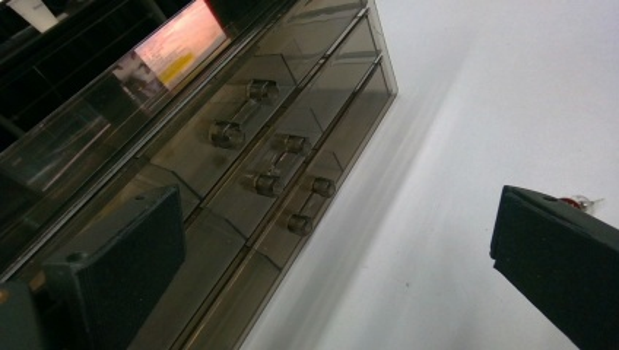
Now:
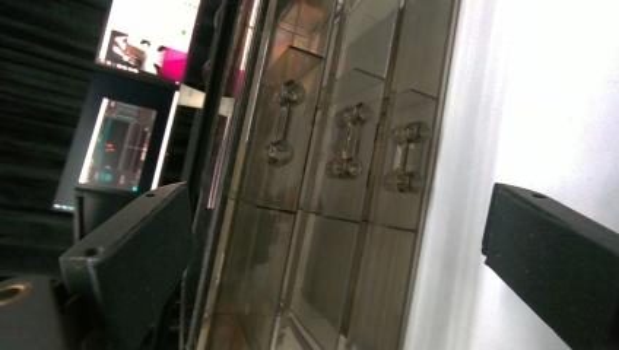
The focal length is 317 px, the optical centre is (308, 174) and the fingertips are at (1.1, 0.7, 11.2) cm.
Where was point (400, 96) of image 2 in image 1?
[323, 153]
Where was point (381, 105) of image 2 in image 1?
[310, 152]
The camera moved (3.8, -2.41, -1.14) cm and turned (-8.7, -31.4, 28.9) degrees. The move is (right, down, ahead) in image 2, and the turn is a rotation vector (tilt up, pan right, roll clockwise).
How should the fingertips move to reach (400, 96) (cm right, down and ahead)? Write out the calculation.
Match in image 1: (323, 153)
Lens distortion: small
Without the rotation = (323, 153) rotated by (8.7, 31.4, -28.9) degrees = (487, 40)
Disparity in x = 487 - 400 = 87 px
Pixels from centre = 487 - 308 = 179 px
Depth = (focal length * move right - pixels from centre * move ahead) / disparity = (317 * 3.8 - 179 * (-1.14)) / 87 = (1204.6 - (-204.06)) / 87 = 1408.66 / 87 = 16.2 cm
Right of the camera = (x - centre x) * depth / focal length = (400 - 308) * 16.2 / 317 = 4.7 cm
Down from the camera = (y - centre y) * depth / focal length = (96 - 174) * 16.2 / 317 = -4.0 cm
Offset = (right, down, depth) - fingertips = (4.7, -4.0, 16.2) - (1.1, 0.7, 11.2) = (3.6, -4.7, 5.0) cm
Would closing now pinch that exact spot? no
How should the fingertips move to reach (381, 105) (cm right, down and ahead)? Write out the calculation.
Match in image 1: (310, 152)
Lens distortion: small
Without the rotation = (310, 152) rotated by (8.7, 31.4, -28.9) degrees = (470, 49)
Disparity in x = 470 - 381 = 89 px
Pixels from centre = 470 - 308 = 162 px
Depth = (focal length * move right - pixels from centre * move ahead) / disparity = (317 * 3.8 - 162 * (-1.14)) / 89 = (1204.6 - (-184.68)) / 89 = 1389.28 / 89 = 15.6 cm
Right of the camera = (x - centre x) * depth / focal length = (381 - 308) * 15.6 / 317 = 3.6 cm
Down from the camera = (y - centre y) * depth / focal length = (105 - 174) * 15.6 / 317 = -3.4 cm
Offset = (right, down, depth) - fingertips = (3.6, -3.4, 15.6) - (1.1, 0.7, 11.2) = (2.5, -4.1, 4.4) cm
Would closing now pinch that exact spot? no
